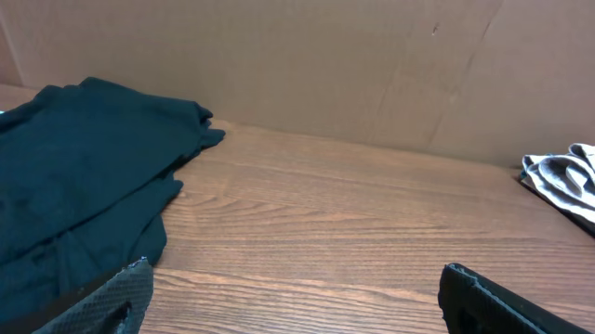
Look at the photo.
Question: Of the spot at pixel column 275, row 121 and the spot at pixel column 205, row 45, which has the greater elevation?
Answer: The spot at pixel column 205, row 45

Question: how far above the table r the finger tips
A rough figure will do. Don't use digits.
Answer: Seven inches

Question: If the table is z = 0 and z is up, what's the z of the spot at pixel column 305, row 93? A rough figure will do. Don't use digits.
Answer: Three inches

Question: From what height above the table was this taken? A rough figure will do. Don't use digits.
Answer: Ten inches

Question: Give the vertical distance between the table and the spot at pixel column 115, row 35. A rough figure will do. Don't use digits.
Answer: Five inches

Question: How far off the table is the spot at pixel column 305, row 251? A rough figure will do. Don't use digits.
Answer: Zero inches

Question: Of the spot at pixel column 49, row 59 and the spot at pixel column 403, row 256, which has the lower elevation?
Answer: The spot at pixel column 403, row 256

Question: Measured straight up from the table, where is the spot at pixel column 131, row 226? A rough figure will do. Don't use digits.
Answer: One inch

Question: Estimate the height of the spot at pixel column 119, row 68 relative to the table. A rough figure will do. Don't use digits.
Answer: Three inches

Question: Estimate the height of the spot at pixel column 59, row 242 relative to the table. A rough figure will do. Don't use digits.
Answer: One inch

